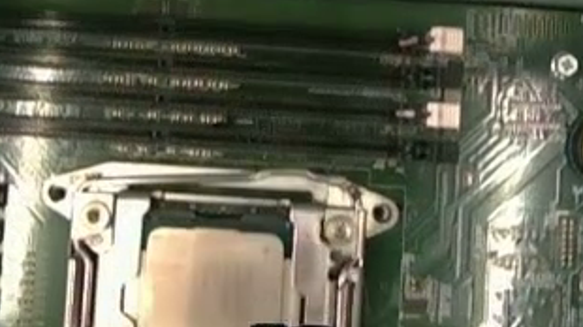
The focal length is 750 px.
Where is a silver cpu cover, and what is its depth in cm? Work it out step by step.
Location: (190, 256)
Opposite edges: (69, 288), (360, 302)
Size in the image = √((360 - 69)² + (302 - 288)²) = 291 px
True size ≈ 8.2 cm
Distance from the camera = focal length × true size / size in the image = 750 × 8.2 / 291 = 21.1 cm
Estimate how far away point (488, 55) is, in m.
0.220
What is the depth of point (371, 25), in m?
0.218
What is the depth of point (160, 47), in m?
0.218
